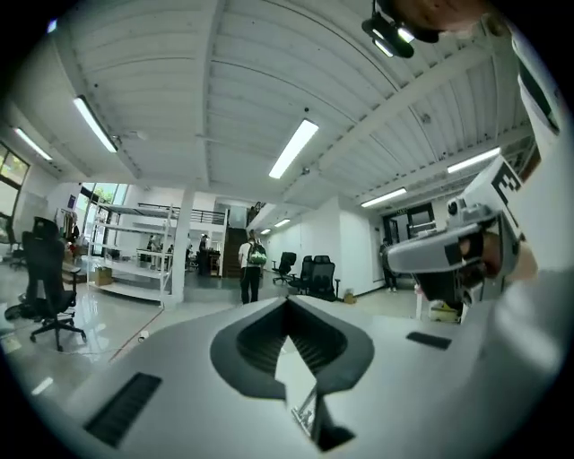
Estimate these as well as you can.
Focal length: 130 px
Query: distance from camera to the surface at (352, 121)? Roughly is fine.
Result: Close to 1.54 meters.
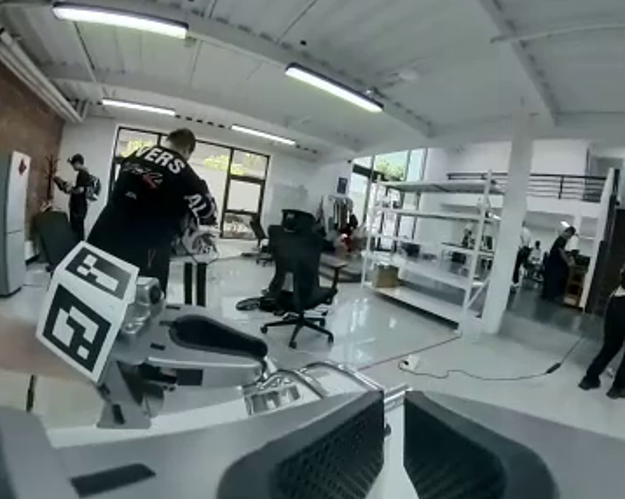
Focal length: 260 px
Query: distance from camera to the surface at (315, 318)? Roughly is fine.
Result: Close to 2.81 meters.
